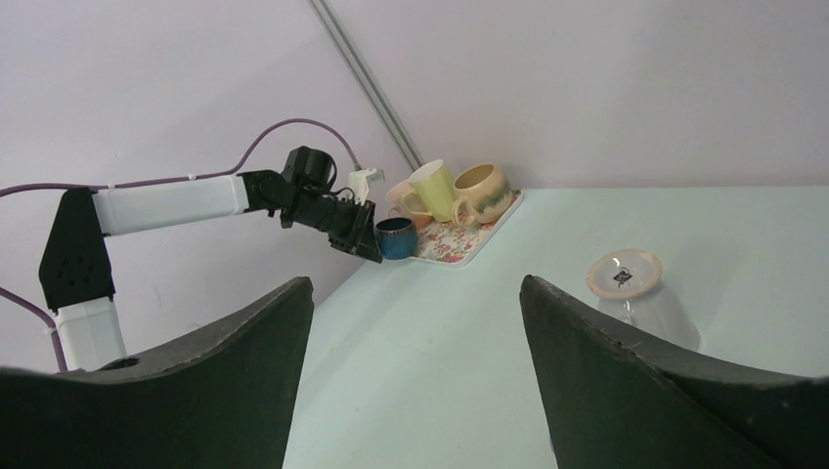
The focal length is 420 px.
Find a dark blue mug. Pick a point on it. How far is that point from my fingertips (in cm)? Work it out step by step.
Where the fingertips would meet: at (416, 284), depth ≈ 14.9 cm
Dark blue mug: at (395, 230), depth ≈ 83.9 cm
Ahead = object depth - fingertip depth = 83.9 - 14.9 = 69.0 cm
Right of the fingertips ≈ -4.4 cm
Down from the fingertips ≈ -2.9 cm
Total distance = √(ahead² + right² + down²) = √(69.0² + (-4.4)² + (-2.9)²) = 69.2 cm
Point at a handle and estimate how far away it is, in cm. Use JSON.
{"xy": [467, 222], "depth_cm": 79.4}
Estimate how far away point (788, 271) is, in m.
0.408
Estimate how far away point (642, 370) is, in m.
0.070
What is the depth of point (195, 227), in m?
0.808
